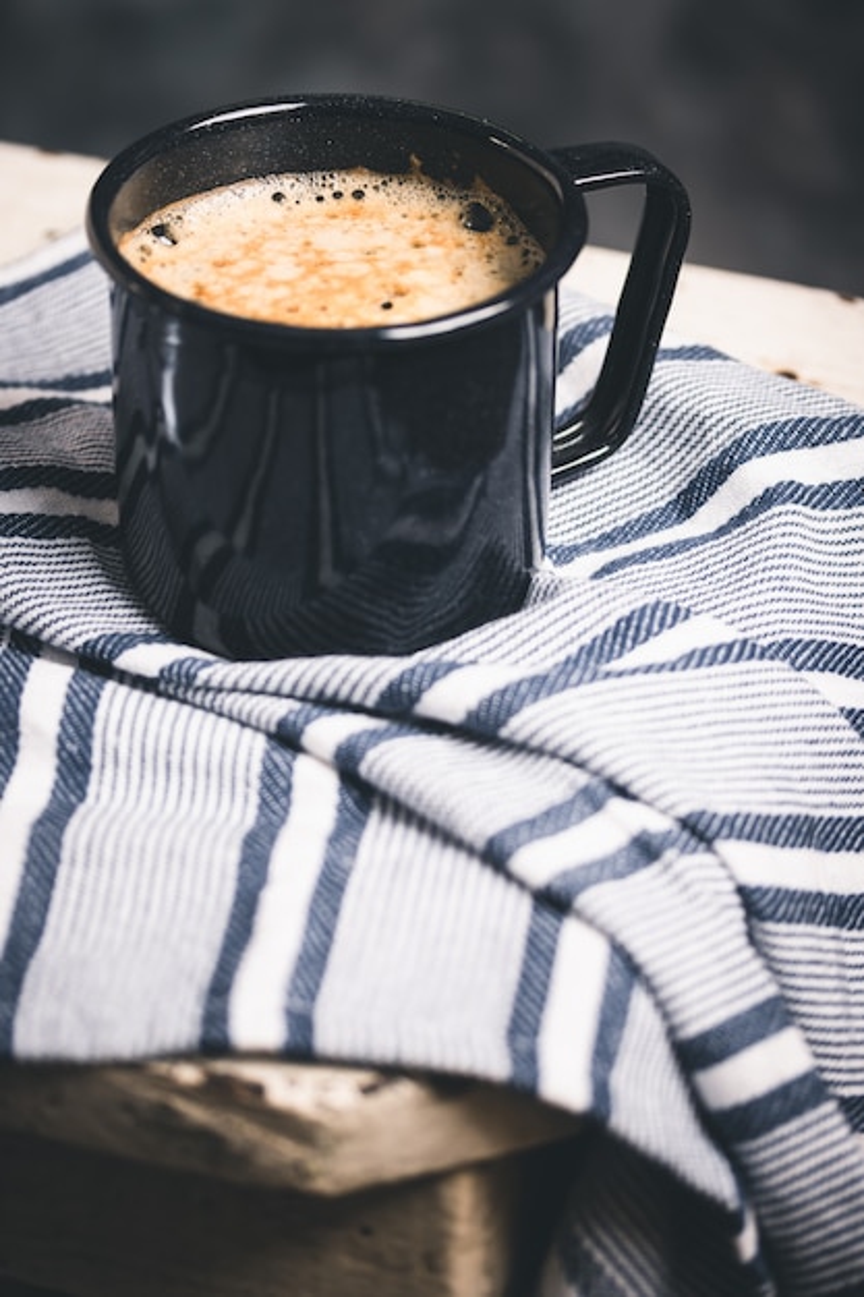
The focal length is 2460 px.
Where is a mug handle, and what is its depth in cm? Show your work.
Position in the image: (632, 301)
Endpoints: (595, 463), (645, 152)
Size in pixels = √((645 - 595)² + (463 - 152)²) = 315 px
Physical size ≈ 5.7 cm
Depth = focal length · physical size / size in pixels = 2460 · 5.7 / 315 = 44.5 cm
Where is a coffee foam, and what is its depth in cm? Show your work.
Position in the image: (336, 247)
Endpoints: (121, 247), (539, 247)
Size in pixels = 539 - 121 = 418 px
Physical size ≈ 7.4 cm
Depth = focal length · physical size / size in pixels = 2460 · 7.4 / 418 = 43.6 cm
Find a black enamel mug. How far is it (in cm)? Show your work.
Position in the image: (361, 411)
Endpoints: (154, 614), (593, 146)
Size in pixels = √((593 - 154)² + (614 - 146)²) = 642 px
Physical size ≈ 10.7 cm
Depth = focal length · physical size / size in pixels = 2460 · 10.7 / 642 = 41.0 cm
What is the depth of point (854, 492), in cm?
47.7
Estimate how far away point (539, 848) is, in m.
0.398
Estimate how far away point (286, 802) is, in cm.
41.3
